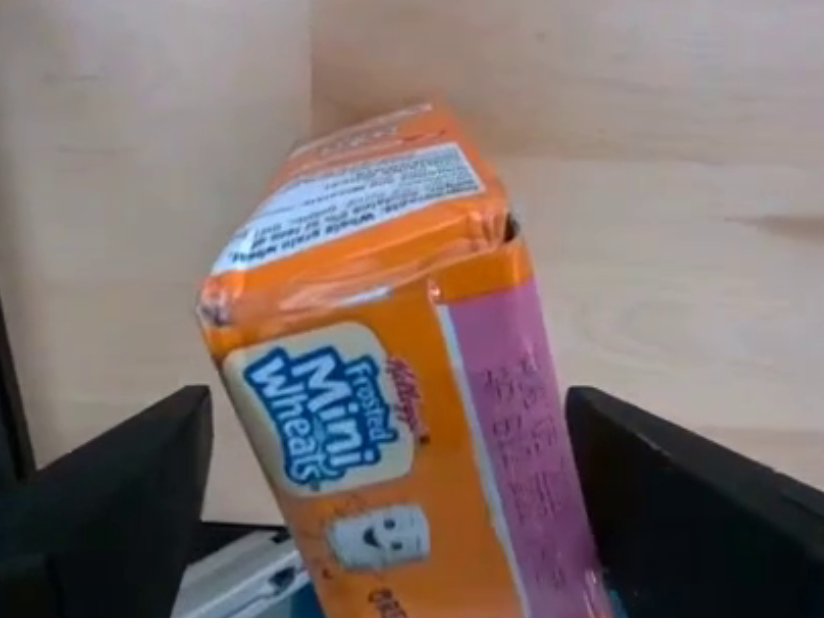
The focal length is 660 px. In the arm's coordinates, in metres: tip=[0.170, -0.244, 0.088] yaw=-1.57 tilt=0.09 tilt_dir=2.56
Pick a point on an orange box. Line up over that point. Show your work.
Orange box: at (370, 311)
Spot straight below the gripper: (398, 419)
Error right in the picture ≈ -0.005 m
Error up in the picture ≈ 0.029 m
Picture right, in the arm's axes = (cos(yaw), sin(yaw)) = (cos(-1.57), sin(-1.57)) = (0.001, -1.000)
Picture up, in the arm's axes = (-sin(yaw), cos(yaw)) = (1.000, 0.001)
Move = error right * picture right + error up * picture up = -0.005 * (0.001, -1.000) + 0.029 * (1.000, 0.001) = (0.029, 0.005) m
New position = tip + move = (0.170, -0.244) + (0.029, 0.005) = (0.199, -0.239) m
Distance to move = sqrt(0.029^2 + 0.005^2) = 0.029 m
Lined up already (within 0.02 m)? 0.029 >= 0.02, so no
